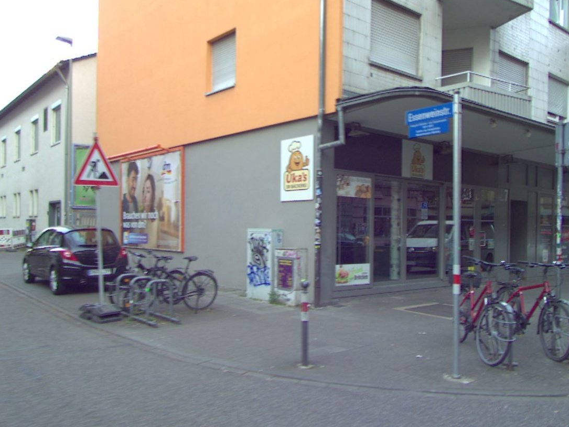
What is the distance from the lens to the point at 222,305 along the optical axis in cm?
956

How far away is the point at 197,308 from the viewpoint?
8933mm

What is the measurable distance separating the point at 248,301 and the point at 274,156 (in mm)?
2989

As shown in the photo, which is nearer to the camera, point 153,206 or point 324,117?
point 324,117

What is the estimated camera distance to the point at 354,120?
10.4 m

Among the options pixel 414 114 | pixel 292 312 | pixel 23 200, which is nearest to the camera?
pixel 414 114

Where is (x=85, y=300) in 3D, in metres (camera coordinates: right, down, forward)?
(-3.83, 1.62, 9.65)

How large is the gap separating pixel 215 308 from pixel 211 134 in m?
4.88

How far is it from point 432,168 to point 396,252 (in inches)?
82.9

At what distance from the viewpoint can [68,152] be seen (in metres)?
22.9

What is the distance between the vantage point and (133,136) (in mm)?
15578

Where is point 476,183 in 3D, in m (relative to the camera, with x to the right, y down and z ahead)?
(4.81, -0.72, 13.84)

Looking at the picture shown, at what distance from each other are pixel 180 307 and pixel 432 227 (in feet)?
31.5

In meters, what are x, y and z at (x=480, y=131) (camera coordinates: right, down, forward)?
(4.29, -1.73, 12.12)

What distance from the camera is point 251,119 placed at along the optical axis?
11.4m

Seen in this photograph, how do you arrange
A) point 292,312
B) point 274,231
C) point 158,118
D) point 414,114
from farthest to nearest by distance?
1. point 158,118
2. point 274,231
3. point 292,312
4. point 414,114

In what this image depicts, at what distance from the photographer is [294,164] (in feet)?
34.3

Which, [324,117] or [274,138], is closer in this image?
[324,117]

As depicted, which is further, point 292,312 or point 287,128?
point 287,128

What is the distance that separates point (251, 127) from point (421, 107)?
5.93 meters

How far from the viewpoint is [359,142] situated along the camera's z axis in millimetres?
10668

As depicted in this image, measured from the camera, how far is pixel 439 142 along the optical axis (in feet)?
41.7

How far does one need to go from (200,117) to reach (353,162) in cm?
431
